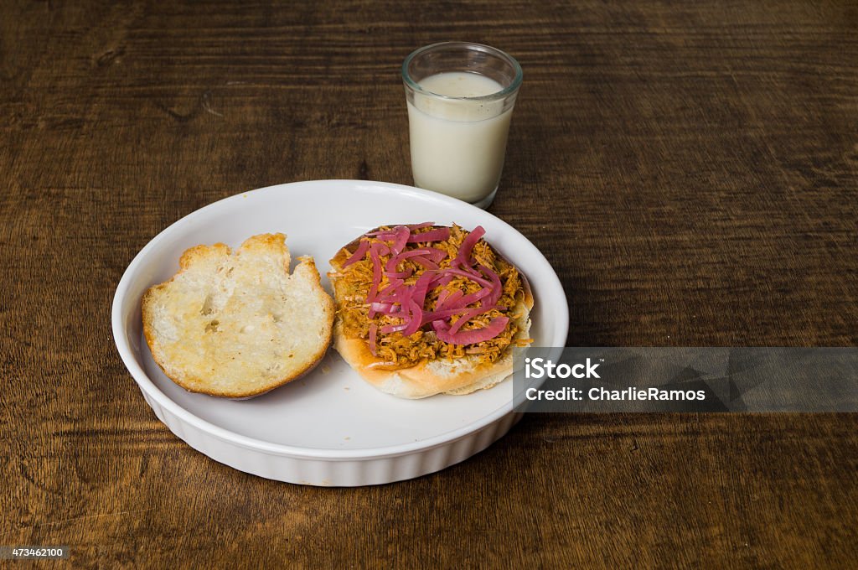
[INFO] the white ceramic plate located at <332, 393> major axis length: 231 mm
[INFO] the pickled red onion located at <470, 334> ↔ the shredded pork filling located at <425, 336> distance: 24 mm
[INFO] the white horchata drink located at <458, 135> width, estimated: 60 mm
